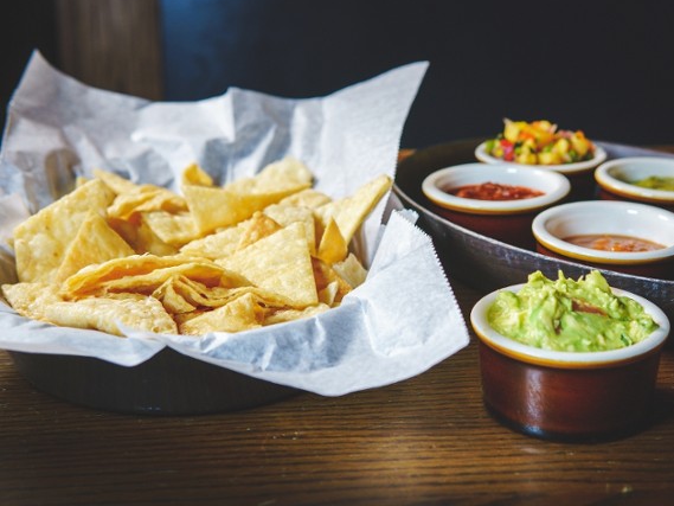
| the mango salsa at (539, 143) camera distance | 847 mm. |
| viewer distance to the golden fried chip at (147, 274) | 639 mm. |
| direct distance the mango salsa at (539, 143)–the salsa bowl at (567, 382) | 325 mm. |
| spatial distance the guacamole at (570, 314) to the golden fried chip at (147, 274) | 211 mm. |
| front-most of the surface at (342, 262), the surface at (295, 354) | The surface at (295, 354). |
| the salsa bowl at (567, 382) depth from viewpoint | 545 mm. |
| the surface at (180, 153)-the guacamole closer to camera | The guacamole. |
